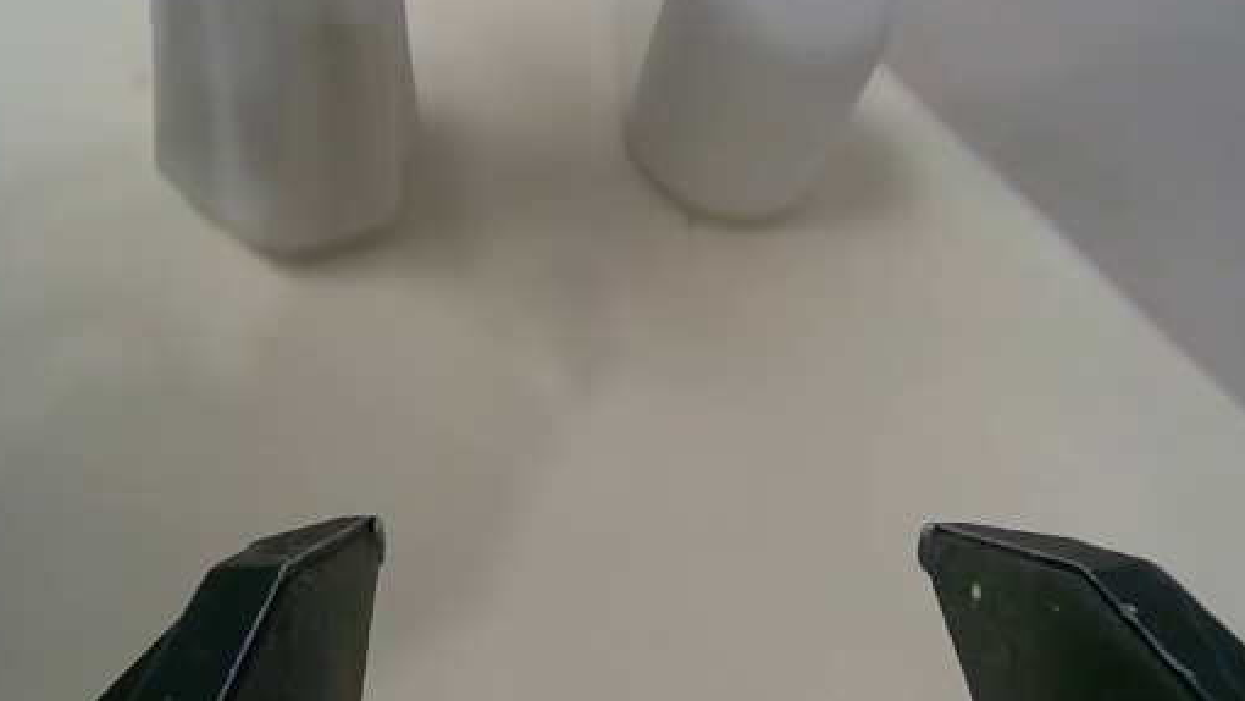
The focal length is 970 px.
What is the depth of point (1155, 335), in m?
0.406
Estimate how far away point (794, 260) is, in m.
0.373
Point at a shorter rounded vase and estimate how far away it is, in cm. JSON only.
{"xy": [760, 52], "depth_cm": 29.5}
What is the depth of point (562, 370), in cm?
32.5
